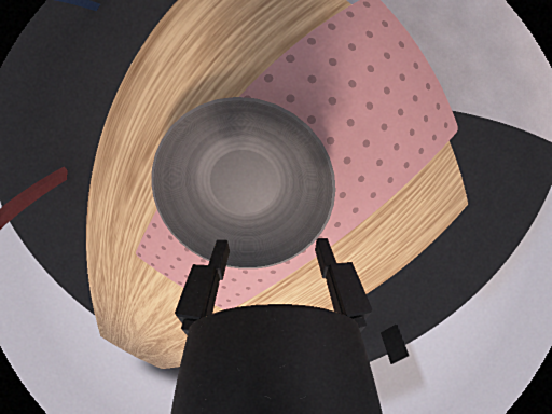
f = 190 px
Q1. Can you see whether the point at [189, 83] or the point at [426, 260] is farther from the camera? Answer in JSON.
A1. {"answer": "point at [426, 260]"}

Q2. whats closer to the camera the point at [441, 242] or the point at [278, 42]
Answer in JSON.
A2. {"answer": "point at [278, 42]"}

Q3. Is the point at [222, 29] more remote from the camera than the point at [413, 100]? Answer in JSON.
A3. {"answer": false}

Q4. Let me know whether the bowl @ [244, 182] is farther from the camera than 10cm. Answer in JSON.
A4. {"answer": true}

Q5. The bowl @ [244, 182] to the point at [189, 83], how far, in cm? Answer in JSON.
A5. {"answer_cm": 12.8}

